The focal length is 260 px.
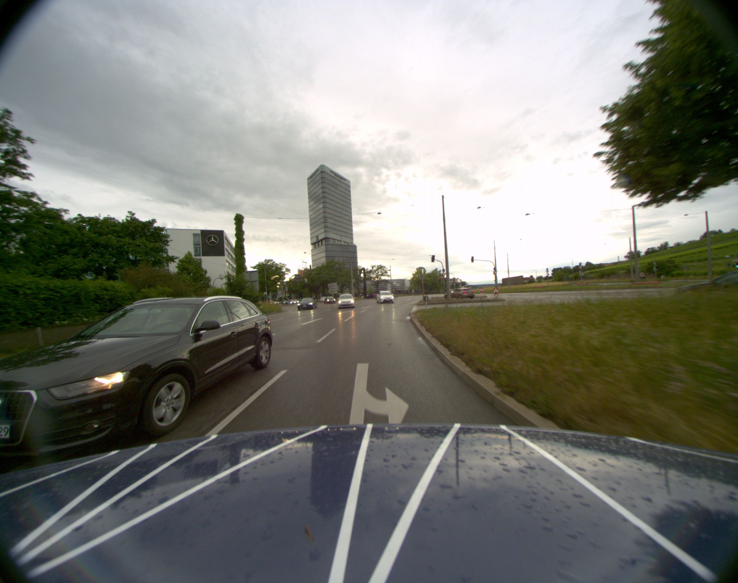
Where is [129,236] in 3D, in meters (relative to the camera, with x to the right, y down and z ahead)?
(-28.38, -6.87, 30.54)

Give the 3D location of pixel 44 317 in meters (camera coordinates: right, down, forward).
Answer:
(-14.25, 1.02, 11.34)

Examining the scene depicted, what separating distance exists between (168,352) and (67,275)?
3456 cm

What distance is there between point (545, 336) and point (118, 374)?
6.98m

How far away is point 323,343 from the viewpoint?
346 inches

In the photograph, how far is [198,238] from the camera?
235ft

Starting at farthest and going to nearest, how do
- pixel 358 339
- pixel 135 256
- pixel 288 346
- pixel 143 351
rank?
pixel 135 256 → pixel 358 339 → pixel 288 346 → pixel 143 351

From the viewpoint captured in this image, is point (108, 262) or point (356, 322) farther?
point (108, 262)

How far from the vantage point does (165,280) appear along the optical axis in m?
22.3

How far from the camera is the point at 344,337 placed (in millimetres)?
9684

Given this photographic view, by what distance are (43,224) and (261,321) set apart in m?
14.9

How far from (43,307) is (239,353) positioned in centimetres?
1346

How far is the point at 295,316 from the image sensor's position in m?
20.1

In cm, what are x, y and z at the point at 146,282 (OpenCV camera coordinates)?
(-1525, -82, 1766)

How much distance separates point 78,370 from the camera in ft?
8.73

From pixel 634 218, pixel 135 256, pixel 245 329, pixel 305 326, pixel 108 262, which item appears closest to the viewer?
pixel 245 329

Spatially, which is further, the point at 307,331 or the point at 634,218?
the point at 634,218

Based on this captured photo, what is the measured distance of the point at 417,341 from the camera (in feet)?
27.7

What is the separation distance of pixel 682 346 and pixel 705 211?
67.6 m

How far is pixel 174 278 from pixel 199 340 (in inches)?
813

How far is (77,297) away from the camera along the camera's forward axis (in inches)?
511

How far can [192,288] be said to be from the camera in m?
21.9
